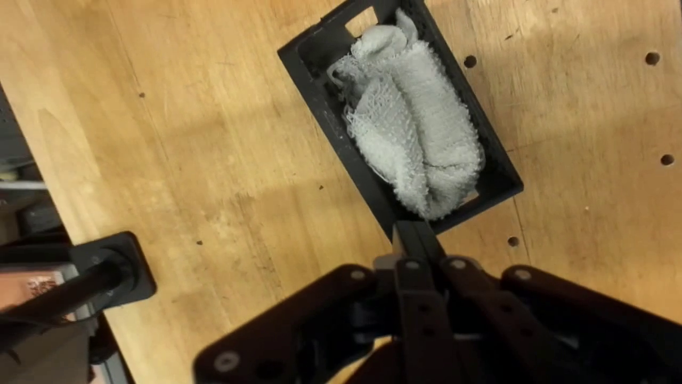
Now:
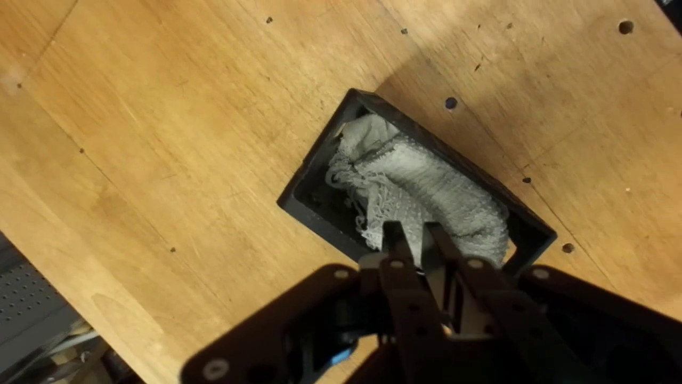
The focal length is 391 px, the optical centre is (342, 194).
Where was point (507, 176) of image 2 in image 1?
hidden
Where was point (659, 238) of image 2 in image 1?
[592, 262]
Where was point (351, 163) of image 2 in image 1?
[358, 67]
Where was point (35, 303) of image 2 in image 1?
out of view
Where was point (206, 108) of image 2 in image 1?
out of view
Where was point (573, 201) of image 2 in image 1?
[535, 200]
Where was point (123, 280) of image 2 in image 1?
[78, 105]
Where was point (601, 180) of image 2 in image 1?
[568, 190]
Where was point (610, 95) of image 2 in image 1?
[611, 115]
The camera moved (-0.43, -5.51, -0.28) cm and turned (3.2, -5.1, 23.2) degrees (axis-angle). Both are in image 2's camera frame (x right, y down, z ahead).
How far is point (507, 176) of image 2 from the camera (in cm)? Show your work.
Same point in image 1: hidden, so can't triangulate
Depth by eye ≈ 33.1 cm
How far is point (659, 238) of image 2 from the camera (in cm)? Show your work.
Same point in image 1: (592, 262)
Lens distortion: small
Corrected for the turn = (592, 262) rotated by (-3.2, 5.1, -23.2) degrees = (656, 170)
Disparity in y = 170 − 238 = -68 px
Pixels from centre = 170 − 194 = -24 px
Depth = (focal length × move down − pixels from centre × move ahead) ÷ disparity = (391 × (-5.51) − (-24) × (-0.28)) ÷ (-68) = (-2154.41 − 6.72) ÷ (-68) = -2161.13 ÷ (-68) = 31.8 cm
